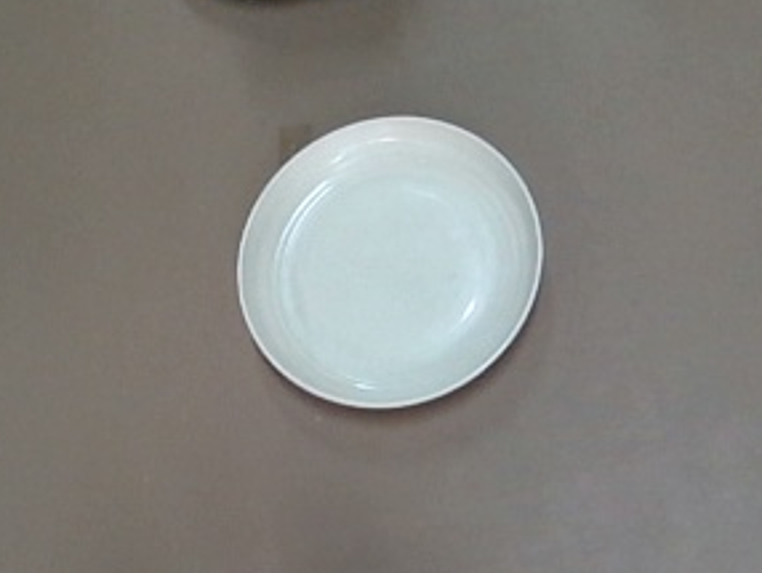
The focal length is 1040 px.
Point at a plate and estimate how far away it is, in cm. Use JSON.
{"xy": [390, 251], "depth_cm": 67.9}
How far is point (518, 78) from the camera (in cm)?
69.9
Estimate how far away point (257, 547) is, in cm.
65.3
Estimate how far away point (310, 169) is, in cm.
69.2
